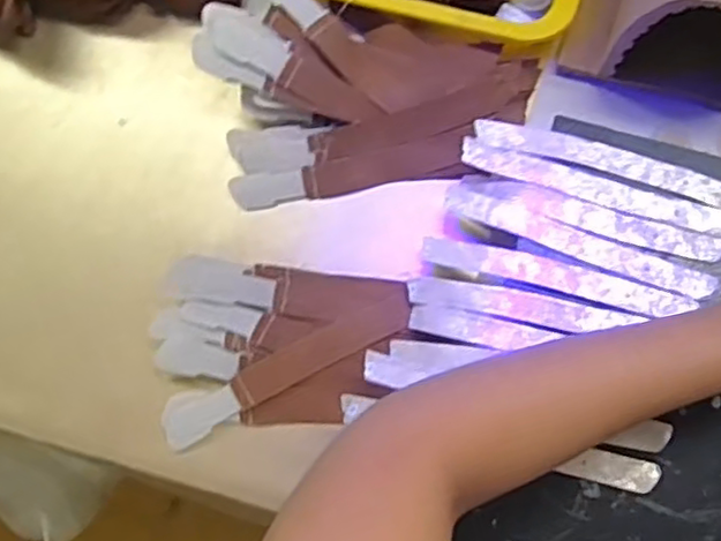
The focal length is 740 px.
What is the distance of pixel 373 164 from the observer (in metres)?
0.55

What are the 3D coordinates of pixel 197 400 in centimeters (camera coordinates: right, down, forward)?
(-10.4, 8.8, 53.6)

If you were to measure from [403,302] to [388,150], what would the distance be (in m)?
0.11

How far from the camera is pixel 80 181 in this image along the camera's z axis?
0.60 meters

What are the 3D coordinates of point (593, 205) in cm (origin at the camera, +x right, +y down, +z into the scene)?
(15.3, -4.3, 46.3)

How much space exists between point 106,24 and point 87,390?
28.8 centimetres

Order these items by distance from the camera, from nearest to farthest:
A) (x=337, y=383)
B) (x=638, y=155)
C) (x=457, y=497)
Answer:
(x=457, y=497) < (x=638, y=155) < (x=337, y=383)

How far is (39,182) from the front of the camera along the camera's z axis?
0.61m

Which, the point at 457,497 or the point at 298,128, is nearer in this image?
the point at 457,497

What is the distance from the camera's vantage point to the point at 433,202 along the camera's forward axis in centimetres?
53.6

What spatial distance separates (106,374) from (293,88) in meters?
0.24

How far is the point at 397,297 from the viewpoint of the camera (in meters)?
0.52

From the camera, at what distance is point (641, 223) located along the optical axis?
1.483 feet

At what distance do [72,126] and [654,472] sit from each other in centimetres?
49.4

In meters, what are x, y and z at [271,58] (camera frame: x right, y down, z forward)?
(-0.058, -0.151, 0.546)

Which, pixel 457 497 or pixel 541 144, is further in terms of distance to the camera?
pixel 541 144

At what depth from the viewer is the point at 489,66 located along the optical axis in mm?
543

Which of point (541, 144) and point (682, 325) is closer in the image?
point (682, 325)

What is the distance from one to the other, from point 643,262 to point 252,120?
1.024ft

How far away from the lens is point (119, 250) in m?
0.58

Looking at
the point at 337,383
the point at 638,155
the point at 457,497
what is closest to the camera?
the point at 457,497

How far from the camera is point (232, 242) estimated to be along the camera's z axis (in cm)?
56.7

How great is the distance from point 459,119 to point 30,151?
1.070 ft
